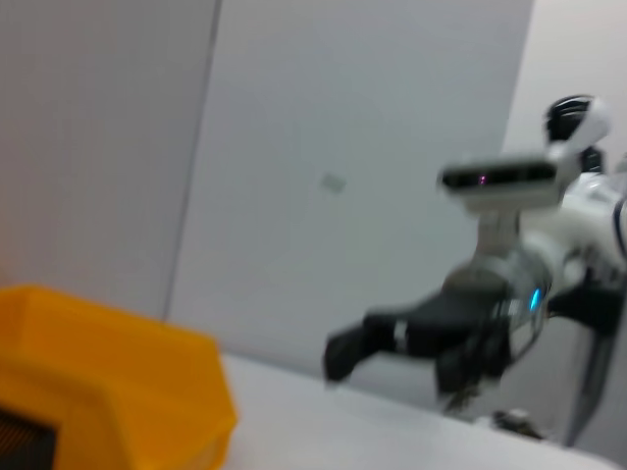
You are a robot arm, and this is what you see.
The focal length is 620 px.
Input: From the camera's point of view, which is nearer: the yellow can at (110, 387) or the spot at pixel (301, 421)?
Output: the yellow can at (110, 387)
